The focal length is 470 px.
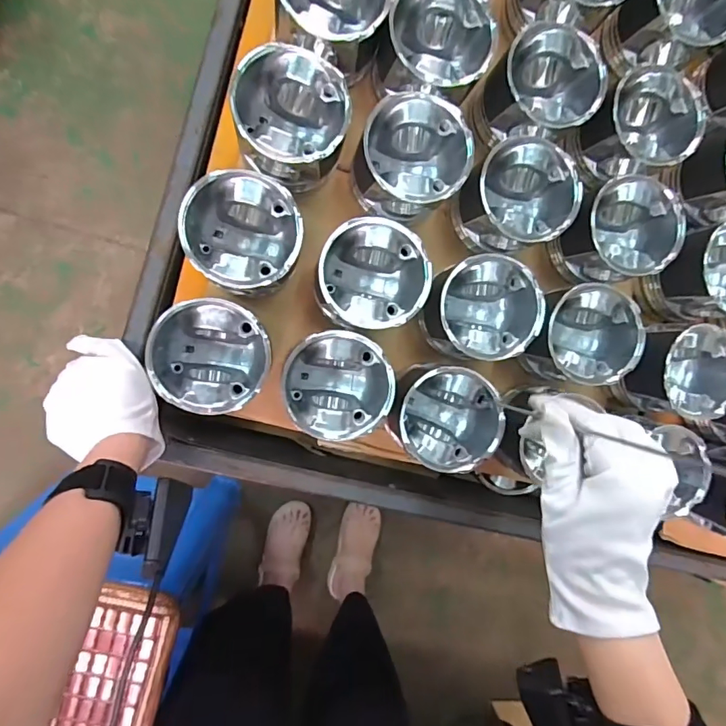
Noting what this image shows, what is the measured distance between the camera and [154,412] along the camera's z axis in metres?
0.422

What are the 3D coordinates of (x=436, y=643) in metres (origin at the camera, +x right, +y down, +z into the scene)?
(0.180, 0.686, 1.163)

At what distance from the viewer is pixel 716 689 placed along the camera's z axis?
133.0 cm

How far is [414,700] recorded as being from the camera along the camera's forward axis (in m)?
1.121

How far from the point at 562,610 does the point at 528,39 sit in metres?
0.461

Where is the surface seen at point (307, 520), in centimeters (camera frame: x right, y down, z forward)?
(-12.9, 36.9, 111.5)

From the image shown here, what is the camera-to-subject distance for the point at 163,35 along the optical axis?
1.022m

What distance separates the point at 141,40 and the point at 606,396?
3.747 ft

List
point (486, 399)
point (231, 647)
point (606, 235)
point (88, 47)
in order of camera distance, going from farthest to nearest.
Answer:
point (88, 47)
point (231, 647)
point (606, 235)
point (486, 399)

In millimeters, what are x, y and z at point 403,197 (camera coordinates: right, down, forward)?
(35, -140, 400)

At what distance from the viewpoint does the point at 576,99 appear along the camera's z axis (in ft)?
1.457

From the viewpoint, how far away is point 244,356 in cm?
43.1

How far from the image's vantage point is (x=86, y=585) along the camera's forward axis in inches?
11.23

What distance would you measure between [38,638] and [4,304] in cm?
102.4

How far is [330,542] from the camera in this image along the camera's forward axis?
1.136 metres

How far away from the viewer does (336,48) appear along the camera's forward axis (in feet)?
1.284

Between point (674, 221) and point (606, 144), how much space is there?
95mm

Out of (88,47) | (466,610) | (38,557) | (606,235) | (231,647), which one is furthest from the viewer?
(466,610)

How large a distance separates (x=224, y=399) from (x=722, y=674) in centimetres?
165.7

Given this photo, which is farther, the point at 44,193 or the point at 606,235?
the point at 44,193

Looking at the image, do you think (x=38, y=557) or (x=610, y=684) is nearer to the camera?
(x=38, y=557)

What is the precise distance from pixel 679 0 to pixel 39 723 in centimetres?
74.2

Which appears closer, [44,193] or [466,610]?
[44,193]
